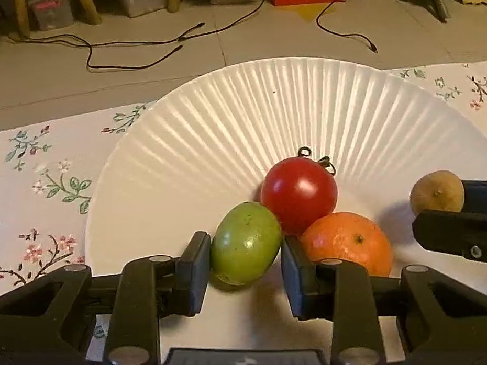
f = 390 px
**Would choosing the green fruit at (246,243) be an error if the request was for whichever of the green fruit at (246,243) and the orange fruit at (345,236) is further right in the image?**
yes

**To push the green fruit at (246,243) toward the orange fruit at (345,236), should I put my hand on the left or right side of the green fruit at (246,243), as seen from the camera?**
left

